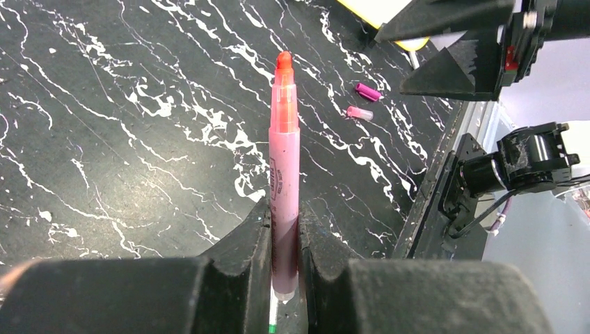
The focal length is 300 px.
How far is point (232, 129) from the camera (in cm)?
32.8
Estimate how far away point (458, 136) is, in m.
0.559
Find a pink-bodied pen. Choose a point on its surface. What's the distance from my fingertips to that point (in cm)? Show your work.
Where the fingertips would meet: at (284, 205), depth ≈ 14.9 cm
Pink-bodied pen: at (283, 131), depth ≈ 10.0 cm
Forward = object depth - fingertip depth = 10.0 - 14.9 = -4.9 cm
Right of the fingertips ≈ 0.0 cm
Down from the fingertips ≈ -3.0 cm
Distance = sqrt(forward^2 + right^2 + down^2) = sqrt((-4.9)^2 + 0.0^2 + (-3.0)^2) = 5.7 cm
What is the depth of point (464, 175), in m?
0.498
